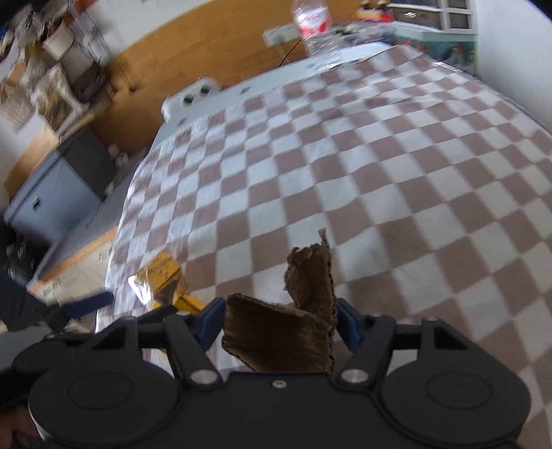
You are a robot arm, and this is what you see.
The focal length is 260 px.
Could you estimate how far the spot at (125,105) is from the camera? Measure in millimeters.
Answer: about 1008 mm
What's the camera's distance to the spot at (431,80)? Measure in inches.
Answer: about 12.9 in
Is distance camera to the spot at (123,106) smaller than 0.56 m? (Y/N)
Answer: N
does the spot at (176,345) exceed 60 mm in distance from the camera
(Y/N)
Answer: Y
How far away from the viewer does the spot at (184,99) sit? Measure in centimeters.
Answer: about 78.0 cm
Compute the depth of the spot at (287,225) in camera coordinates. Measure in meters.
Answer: about 0.244 m
